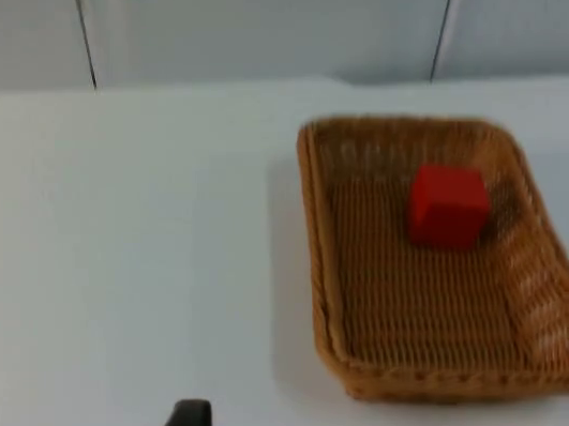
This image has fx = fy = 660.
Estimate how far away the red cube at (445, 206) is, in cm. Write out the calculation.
True size ≈ 6.3 cm
Opposite edges: (410, 202), (488, 212)
Apparent size = sqrt((488 - 410)^2 + (212 - 202)^2) = 79 px
Distance = focal length * true size / apparent size = 660 * 6.3 / 79 = 52.6 cm
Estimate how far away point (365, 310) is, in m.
0.509
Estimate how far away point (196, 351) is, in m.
0.494
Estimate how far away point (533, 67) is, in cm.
80.0
